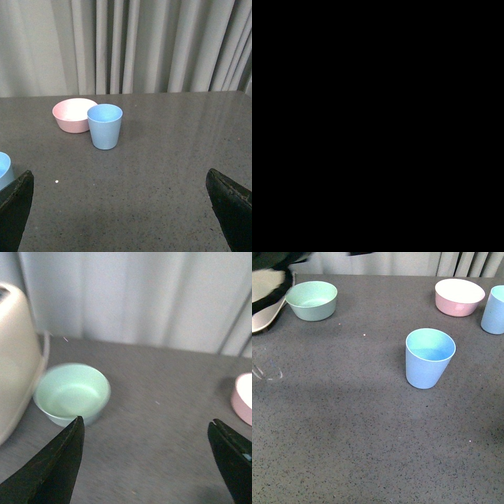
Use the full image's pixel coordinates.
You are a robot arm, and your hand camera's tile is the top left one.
Straight-line range from the fingertips to the corner cup at pixel 104,126: 328mm.
